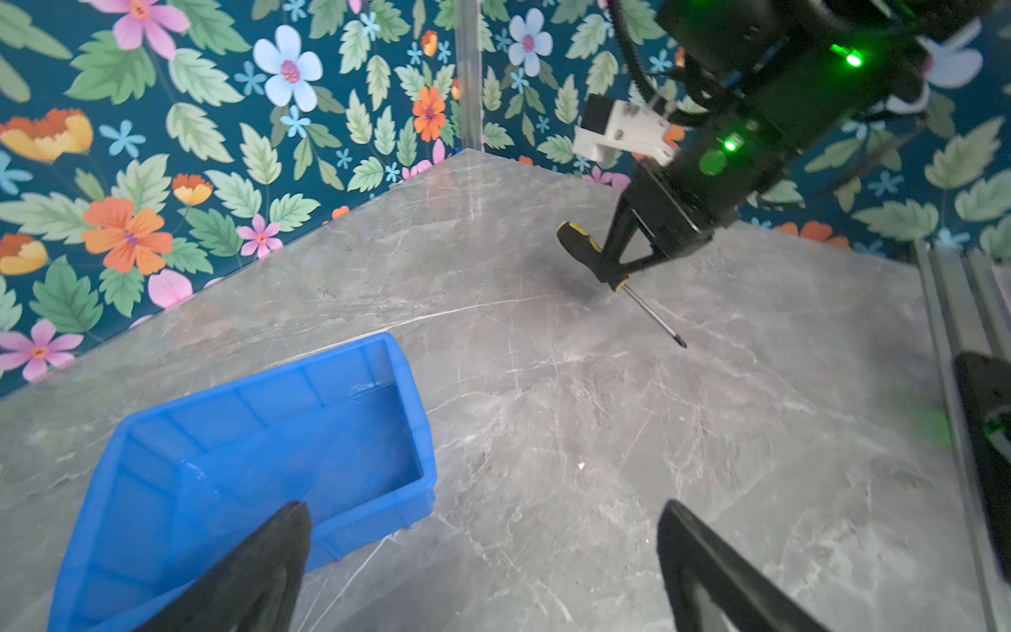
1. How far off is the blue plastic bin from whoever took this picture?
301 mm
